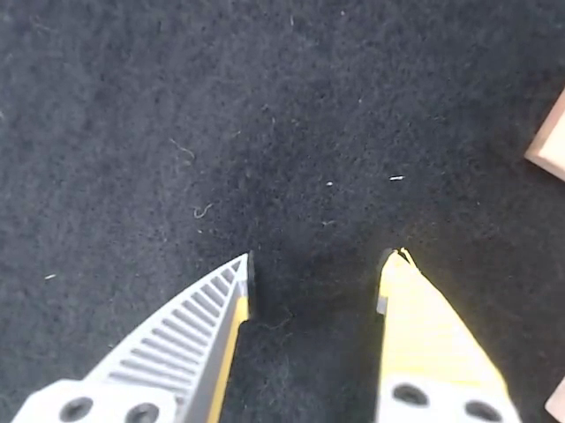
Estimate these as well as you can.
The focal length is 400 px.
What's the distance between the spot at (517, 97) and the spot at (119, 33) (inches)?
roughly 4.6 inches

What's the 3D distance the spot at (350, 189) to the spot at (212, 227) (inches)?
roughly 1.7 inches

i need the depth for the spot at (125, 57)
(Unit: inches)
roughly 4.5 inches

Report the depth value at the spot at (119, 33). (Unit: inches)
roughly 4.5 inches

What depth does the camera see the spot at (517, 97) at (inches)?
roughly 4.7 inches

